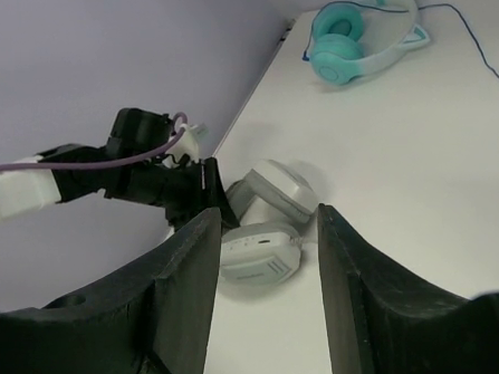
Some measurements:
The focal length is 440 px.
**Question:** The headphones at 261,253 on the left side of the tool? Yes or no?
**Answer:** Yes.

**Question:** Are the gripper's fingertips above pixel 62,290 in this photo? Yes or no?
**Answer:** Yes.

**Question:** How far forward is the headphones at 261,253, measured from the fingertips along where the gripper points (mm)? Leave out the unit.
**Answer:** 177

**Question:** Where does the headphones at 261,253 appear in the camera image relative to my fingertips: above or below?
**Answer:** Below.

